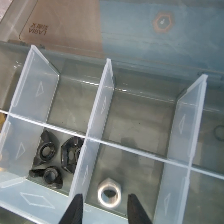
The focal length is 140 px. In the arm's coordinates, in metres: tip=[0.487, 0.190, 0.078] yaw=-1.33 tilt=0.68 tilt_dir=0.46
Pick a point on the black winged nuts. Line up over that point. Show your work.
Black winged nuts: pixel (47, 153)
Going straight down, the gripper lands at: (111, 183)
Error right in the picture ≈ -0.073 m
Error up in the picture ≈ 0.028 m
Picture right, in the arm's axes = (cos(yaw), sin(yaw)) = (cos(-1.33), sin(-1.33)) = (0.238, -0.971)
Picture up, in the arm's axes = (-sin(yaw), cos(yaw)) = (0.971, 0.238)
Move = error right * picture right + error up * picture up = -0.073 * (0.238, -0.971) + 0.028 * (0.971, 0.238) = (0.010, 0.078) m
Target = tip + move = (0.487, 0.190) + (0.010, 0.078) = (0.497, 0.268) m
Distance to move = sqrt(0.010^2 + 0.078^2) = 0.079 m
Lined up before the move (within 0.02 m)? 0.079 >= 0.02, so no
